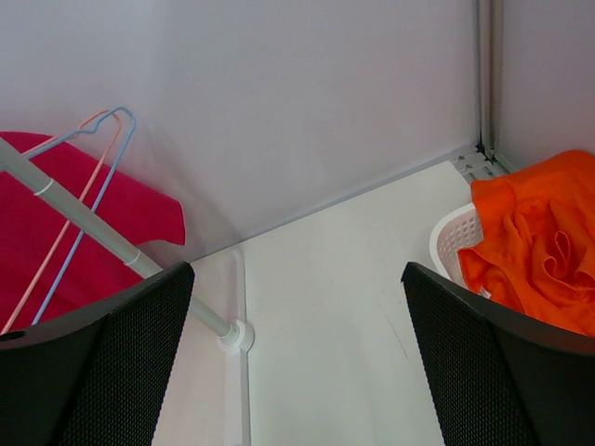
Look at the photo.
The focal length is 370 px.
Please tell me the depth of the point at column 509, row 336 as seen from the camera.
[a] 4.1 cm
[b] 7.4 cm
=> [b] 7.4 cm
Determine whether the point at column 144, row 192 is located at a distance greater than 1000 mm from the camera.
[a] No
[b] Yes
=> [a] No
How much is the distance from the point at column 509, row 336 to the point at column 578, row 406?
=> 1.8 cm
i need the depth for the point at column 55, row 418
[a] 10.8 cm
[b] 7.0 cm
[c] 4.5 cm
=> [b] 7.0 cm
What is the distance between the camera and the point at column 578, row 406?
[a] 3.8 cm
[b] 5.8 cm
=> [b] 5.8 cm
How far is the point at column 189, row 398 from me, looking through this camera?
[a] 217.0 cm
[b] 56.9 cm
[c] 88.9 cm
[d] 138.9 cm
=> [b] 56.9 cm
